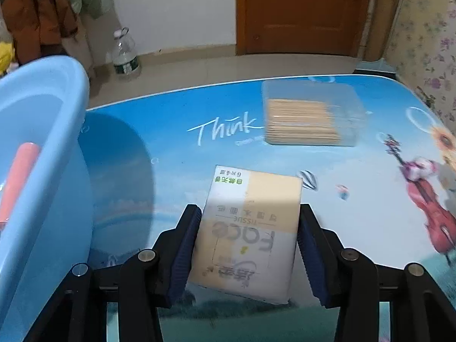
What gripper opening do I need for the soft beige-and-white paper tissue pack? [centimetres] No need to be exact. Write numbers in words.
Four centimetres
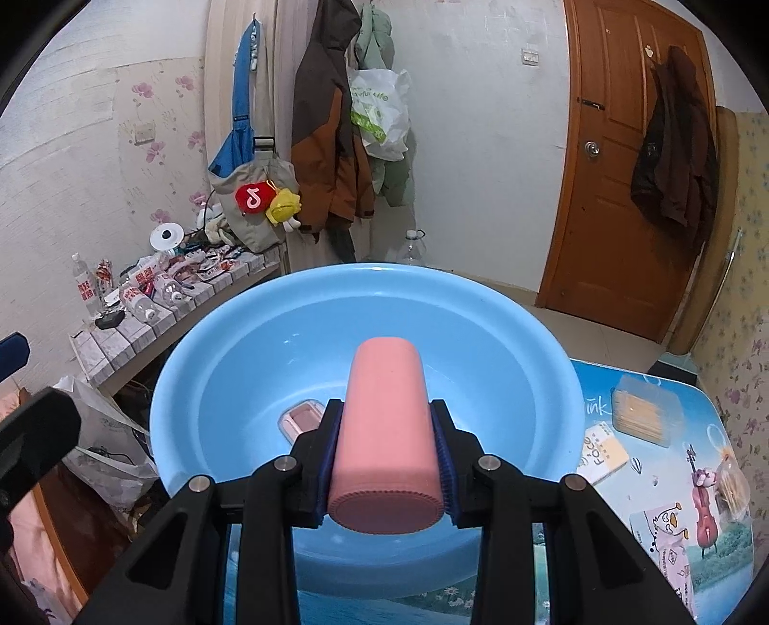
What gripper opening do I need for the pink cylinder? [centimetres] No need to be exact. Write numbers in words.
Three centimetres
